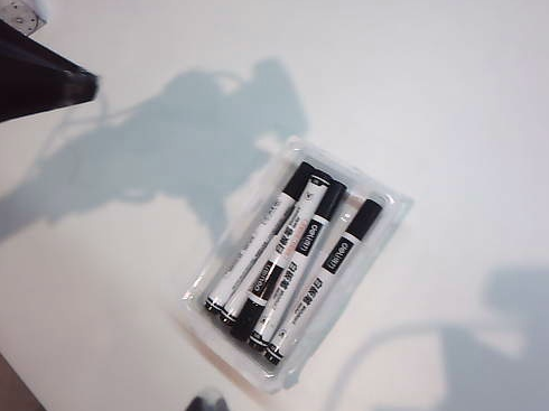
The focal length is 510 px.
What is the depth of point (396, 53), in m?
0.434
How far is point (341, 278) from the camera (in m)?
0.380
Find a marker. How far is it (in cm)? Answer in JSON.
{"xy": [298, 317], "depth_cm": 38.0}
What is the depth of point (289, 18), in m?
0.479
